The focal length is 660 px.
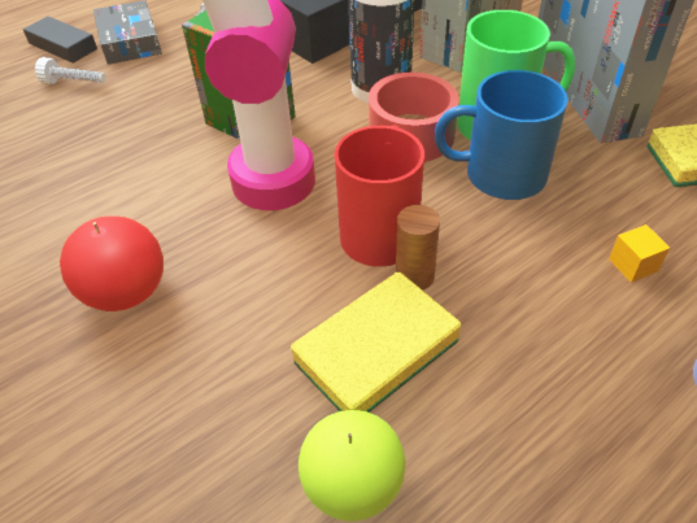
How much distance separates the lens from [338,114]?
2.440ft

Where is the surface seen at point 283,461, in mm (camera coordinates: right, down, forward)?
(-46, 143, 471)

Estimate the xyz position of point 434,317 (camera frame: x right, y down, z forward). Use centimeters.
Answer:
(6.8, 4.4, 52.0)

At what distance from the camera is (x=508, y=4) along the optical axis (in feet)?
2.679

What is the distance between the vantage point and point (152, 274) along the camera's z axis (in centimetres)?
54.1

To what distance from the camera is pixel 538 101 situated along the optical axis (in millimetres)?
640

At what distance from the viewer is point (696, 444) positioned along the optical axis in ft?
1.529

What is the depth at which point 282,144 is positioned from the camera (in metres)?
0.609

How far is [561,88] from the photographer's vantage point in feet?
1.986

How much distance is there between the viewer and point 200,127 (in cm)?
73.5

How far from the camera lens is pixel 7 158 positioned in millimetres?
709
